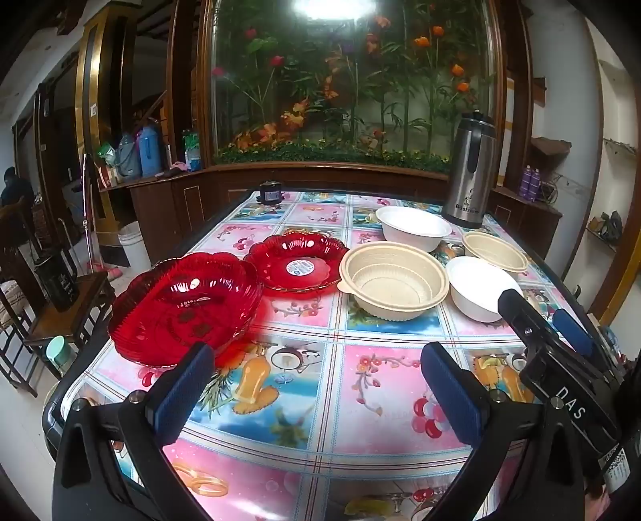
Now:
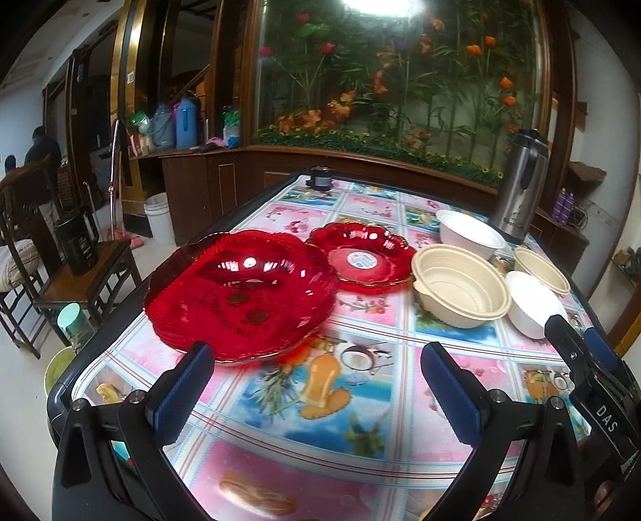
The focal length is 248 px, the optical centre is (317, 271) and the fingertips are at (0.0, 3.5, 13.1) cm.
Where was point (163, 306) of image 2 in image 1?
[127, 329]
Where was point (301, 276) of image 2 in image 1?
[236, 291]
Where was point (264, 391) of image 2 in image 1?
[205, 392]
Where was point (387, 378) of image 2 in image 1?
[314, 375]
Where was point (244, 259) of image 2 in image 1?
[191, 281]
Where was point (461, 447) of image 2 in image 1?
[391, 440]
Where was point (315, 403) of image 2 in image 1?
[246, 400]
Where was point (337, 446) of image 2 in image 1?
[265, 438]
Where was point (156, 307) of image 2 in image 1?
[121, 331]
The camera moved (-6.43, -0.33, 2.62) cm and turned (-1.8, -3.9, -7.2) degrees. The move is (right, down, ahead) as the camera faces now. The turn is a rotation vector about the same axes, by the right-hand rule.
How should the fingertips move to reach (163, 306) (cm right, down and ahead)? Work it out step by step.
Match in image 1: (127, 329)
Lens distortion: too large to triangulate
Estimated depth ≈ 21.7 cm
Right of the camera ≈ -15.8 cm
Down from the camera ≈ 3.6 cm
From the fingertips = (right, down, depth) − fingertips = (-15.8, 3.6, 21.7) − (0.0, 3.5, 13.1) = (-15.8, 0.1, 8.6) cm
Between the fingers? no
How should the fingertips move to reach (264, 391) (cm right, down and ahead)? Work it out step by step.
Match in image 1: (205, 392)
Lens distortion: too large to triangulate
Estimated depth ≈ 18.6 cm
Right of the camera ≈ -4.5 cm
Down from the camera ≈ 10.0 cm
From the fingertips = (right, down, depth) − fingertips = (-4.5, 10.0, 18.6) − (0.0, 3.5, 13.1) = (-4.5, 6.5, 5.5) cm
Between the fingers? no
